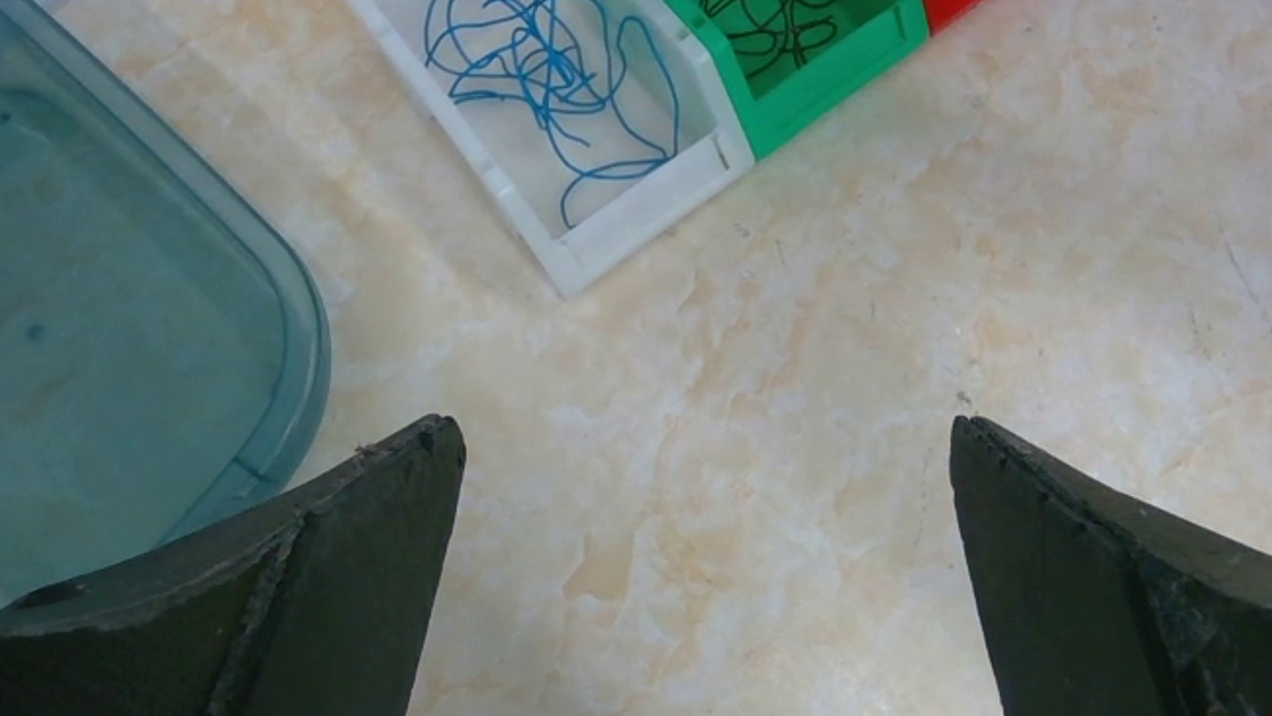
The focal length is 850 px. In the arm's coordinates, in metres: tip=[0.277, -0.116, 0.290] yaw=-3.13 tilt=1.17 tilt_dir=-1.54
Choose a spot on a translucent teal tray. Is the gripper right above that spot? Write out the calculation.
Translucent teal tray: pixel (97, 342)
Spot straight below the gripper: (730, 535)
Error right in the picture ≈ -0.331 m
Error up in the picture ≈ 0.095 m
Picture right, in the arm's axes = (cos(yaw), sin(yaw)) = (cos(-3.13), sin(-3.13)) = (-1.000, -0.012)
Picture up, in the arm's axes = (-sin(yaw), cos(yaw)) = (0.012, -1.000)
Move = error right * picture right + error up * picture up = -0.331 * (-1.000, -0.012) + 0.095 * (0.012, -1.000) = (0.332, -0.091) m
Target = tip + move = (0.277, -0.116) + (0.332, -0.091) = (0.609, -0.207) m
Distance to move = sqrt(0.332^2 + (-0.091)^2) = 0.344 m
Lined up (within 0.02 m)? 0.344 >= 0.02, so no
